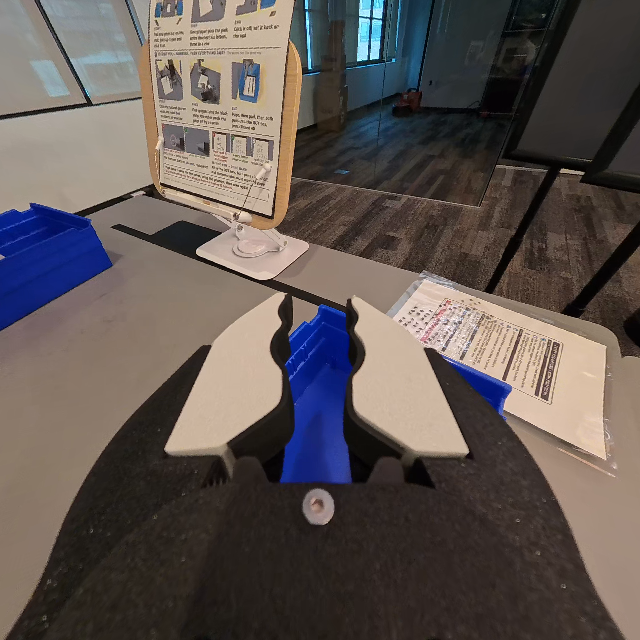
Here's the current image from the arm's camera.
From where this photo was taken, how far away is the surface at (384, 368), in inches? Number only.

3.3

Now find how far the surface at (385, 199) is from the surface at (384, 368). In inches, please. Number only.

110.8

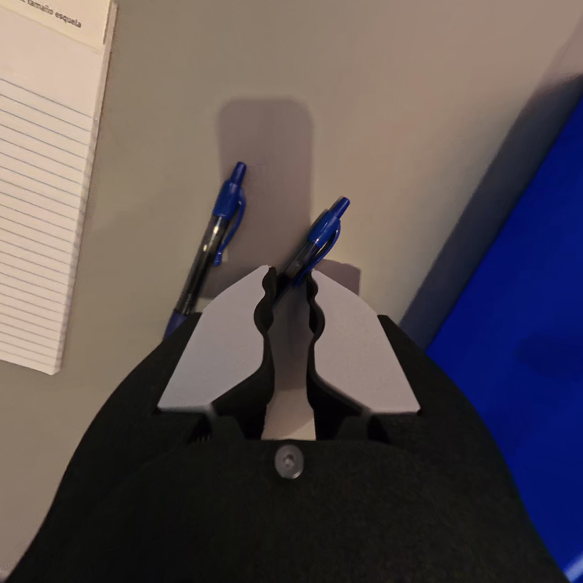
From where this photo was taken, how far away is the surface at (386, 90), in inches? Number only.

4.7

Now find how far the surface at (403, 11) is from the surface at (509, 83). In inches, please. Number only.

2.4

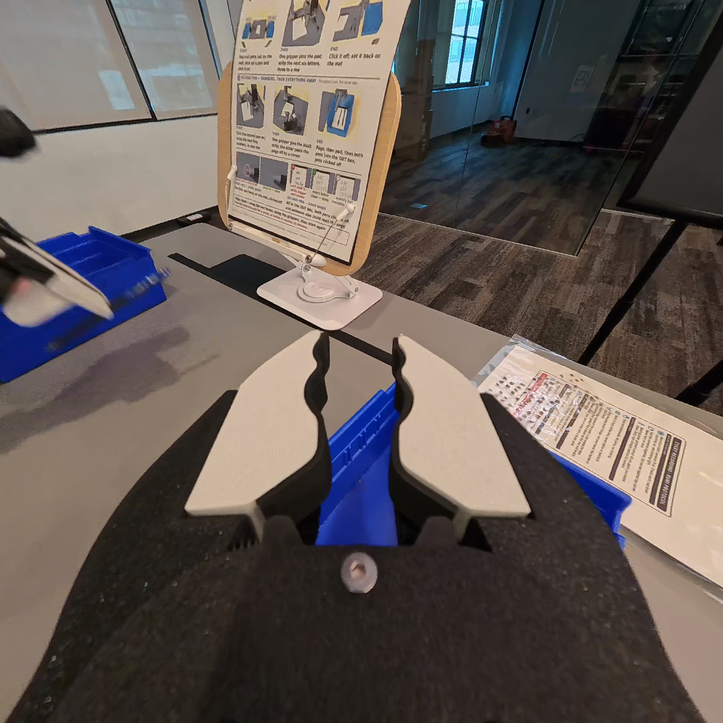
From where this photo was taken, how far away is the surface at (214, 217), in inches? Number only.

117.3

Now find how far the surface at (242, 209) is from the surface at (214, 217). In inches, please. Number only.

118.0

